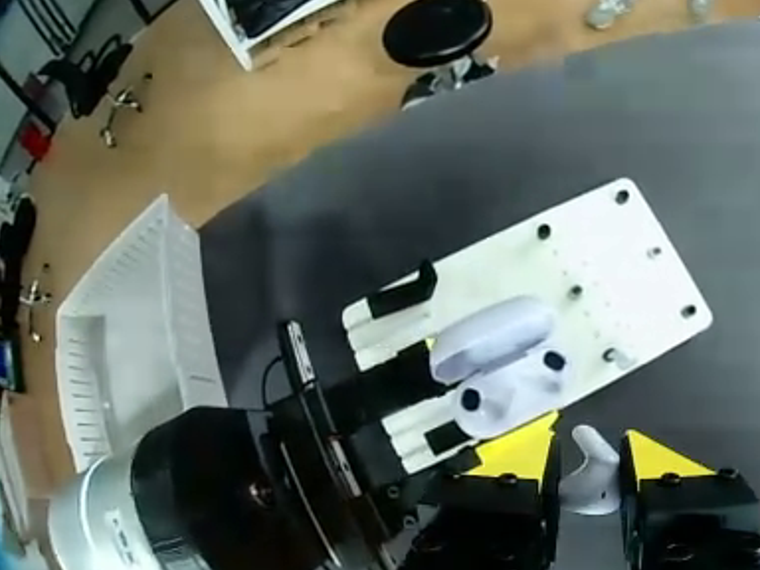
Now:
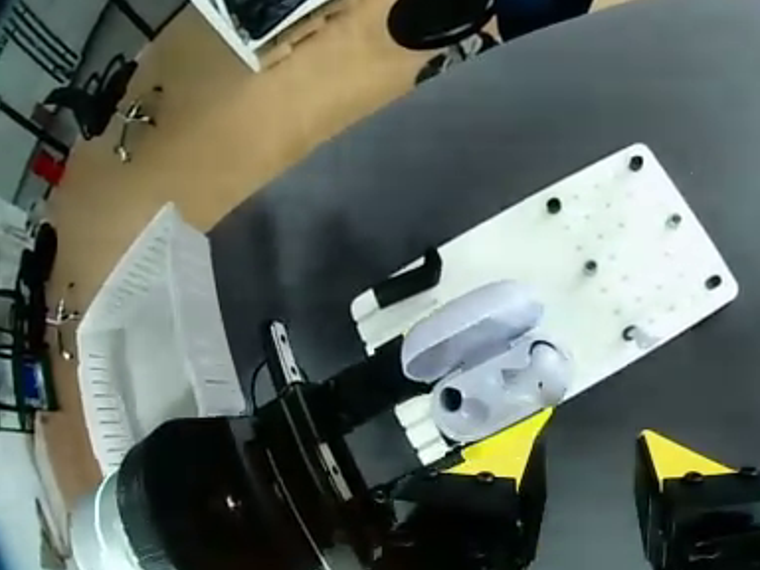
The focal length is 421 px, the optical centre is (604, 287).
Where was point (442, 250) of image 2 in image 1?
[437, 265]
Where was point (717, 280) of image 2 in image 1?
[692, 309]
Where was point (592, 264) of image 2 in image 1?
[578, 288]
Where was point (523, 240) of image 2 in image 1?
[514, 262]
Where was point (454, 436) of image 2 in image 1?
[472, 433]
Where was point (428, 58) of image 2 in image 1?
[418, 75]
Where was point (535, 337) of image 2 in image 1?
[548, 348]
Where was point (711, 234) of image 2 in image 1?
[689, 267]
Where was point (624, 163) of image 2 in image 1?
[611, 196]
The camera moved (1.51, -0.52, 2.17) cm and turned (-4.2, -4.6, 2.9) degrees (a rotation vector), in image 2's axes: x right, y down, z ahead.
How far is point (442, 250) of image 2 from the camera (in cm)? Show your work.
Same point in image 1: (437, 265)
Lens distortion: too large to triangulate
Depth by eye ≈ 33.1 cm
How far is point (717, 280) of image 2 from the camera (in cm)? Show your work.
Same point in image 1: (692, 309)
Lens distortion: small
Without the rotation = (692, 309) rotated by (4.2, 4.6, -2.9) degrees = (728, 273)
Shift in x = 728 - 717 = 11 px
Pixels from centre = 728 - 604 = 124 px
Depth = (focal length * move right - pixels from centre * move ahead) / shift = (421 * 1.51 - 124 * 2.17) / 11 = (635.71 - 269.08) / 11 = 366.63 / 11 = 33.3 cm
